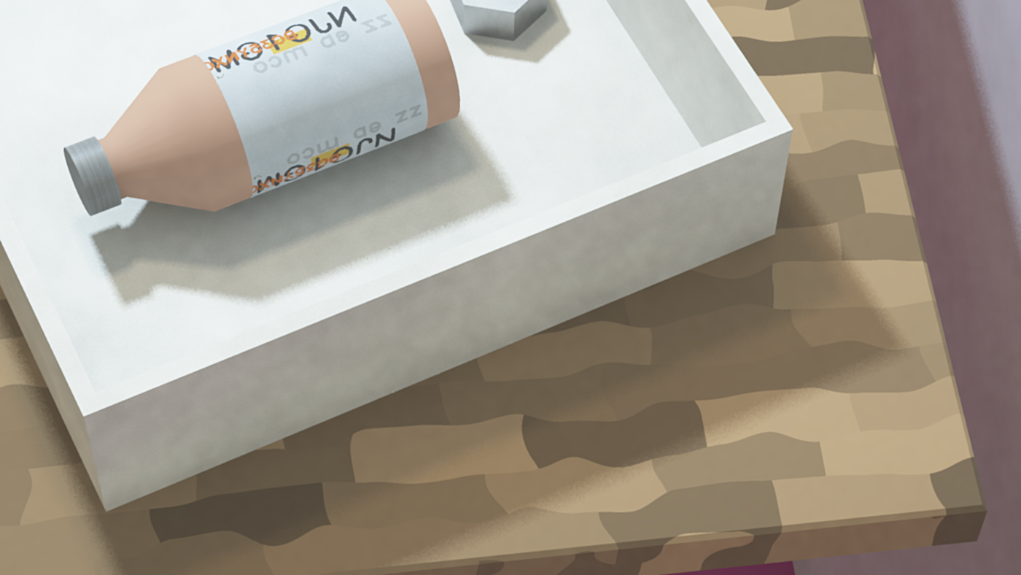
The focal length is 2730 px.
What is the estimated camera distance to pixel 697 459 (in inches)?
42.79

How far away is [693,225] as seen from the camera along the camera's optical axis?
1.106 meters

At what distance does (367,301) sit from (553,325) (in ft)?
0.362

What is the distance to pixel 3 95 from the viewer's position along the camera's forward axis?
1.174 m

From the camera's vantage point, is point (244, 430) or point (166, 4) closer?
point (244, 430)

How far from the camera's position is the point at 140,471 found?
1058 mm

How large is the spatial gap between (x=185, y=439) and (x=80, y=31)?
0.749 feet

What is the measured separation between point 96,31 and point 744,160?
30.1cm

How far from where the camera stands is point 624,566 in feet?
3.544

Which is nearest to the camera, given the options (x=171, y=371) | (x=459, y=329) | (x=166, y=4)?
(x=171, y=371)

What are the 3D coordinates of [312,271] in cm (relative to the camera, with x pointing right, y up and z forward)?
(-8.2, 0.7, 112.8)

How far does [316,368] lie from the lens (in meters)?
1.058

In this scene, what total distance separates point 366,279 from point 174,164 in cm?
9.3

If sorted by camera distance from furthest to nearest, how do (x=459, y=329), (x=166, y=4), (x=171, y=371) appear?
(x=166, y=4) > (x=459, y=329) > (x=171, y=371)

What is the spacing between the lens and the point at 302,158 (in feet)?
3.662

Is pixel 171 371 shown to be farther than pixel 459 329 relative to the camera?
No

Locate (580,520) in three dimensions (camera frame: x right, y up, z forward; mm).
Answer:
(27, -91, 1071)

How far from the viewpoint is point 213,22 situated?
119.7 centimetres

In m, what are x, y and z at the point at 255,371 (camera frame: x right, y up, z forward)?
(-0.097, -0.032, 1.039)

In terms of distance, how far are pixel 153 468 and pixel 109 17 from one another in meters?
0.236

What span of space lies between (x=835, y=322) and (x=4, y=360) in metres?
0.339

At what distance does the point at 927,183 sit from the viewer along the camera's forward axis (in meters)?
1.514
